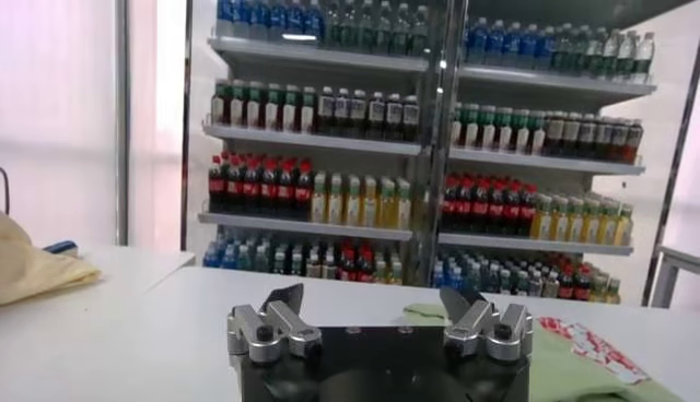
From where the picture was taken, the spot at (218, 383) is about 0.4 meters away.
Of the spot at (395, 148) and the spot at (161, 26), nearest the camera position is the spot at (395, 148).
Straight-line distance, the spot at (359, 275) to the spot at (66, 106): 1.9 meters.
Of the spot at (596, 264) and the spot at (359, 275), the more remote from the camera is the spot at (596, 264).
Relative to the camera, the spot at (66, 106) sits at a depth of 2.0 meters.
